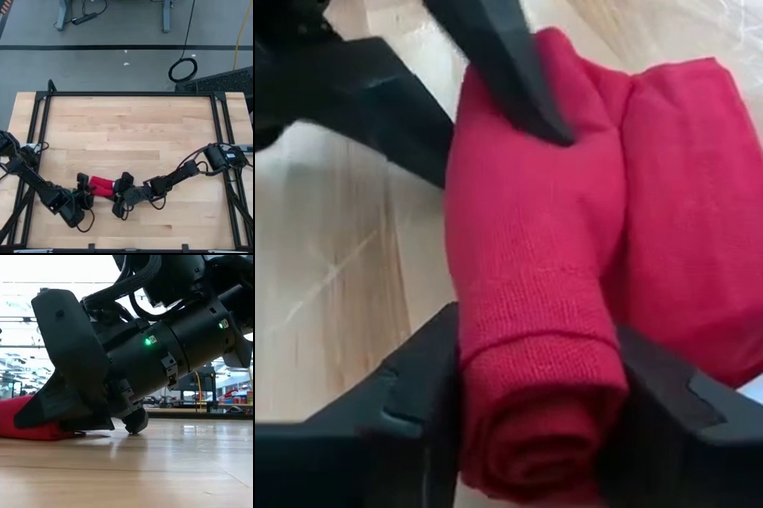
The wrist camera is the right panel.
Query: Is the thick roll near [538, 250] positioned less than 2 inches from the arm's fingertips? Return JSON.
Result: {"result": true}
